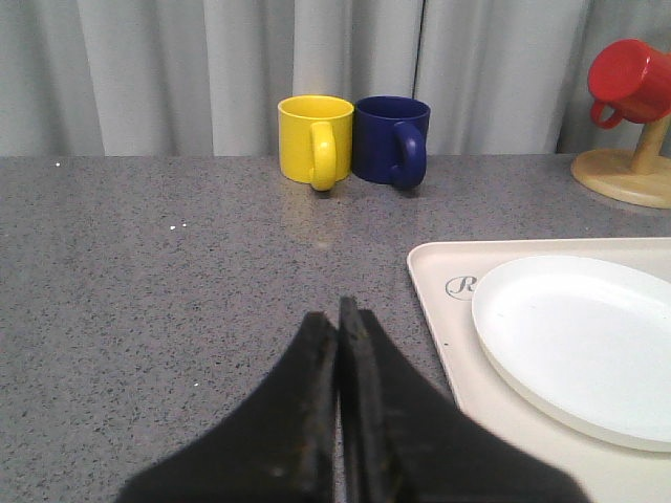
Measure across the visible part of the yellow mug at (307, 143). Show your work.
Physical size ≈ 8.4 cm
Opposite edges: (279, 143), (351, 143)
Size in the image = 351 - 279 = 72 px
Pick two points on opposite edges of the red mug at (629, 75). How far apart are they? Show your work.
Physical size ≈ 8.1 cm
Opposite edges: (629, 39), (629, 119)
Size in the image = 119 - 39 = 80 px
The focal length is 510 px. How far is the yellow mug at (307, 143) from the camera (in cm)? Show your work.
Depth = focal length * physical size / size in the image = 510 * 8.4 / 72 = 59.5 cm
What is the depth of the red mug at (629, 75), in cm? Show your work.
Depth = focal length * physical size / size in the image = 510 * 8.1 / 80 = 51.6 cm
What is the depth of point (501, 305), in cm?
40.8
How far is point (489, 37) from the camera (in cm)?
63.0
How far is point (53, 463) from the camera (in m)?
0.285
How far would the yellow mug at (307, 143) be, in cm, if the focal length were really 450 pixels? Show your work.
Depth = focal length * physical size / size in the image = 450 * 8.4 / 72 = 52.5 cm
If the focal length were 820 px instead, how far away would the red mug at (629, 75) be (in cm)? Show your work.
Depth = focal length * physical size / size in the image = 820 * 8.1 / 80 = 83.0 cm
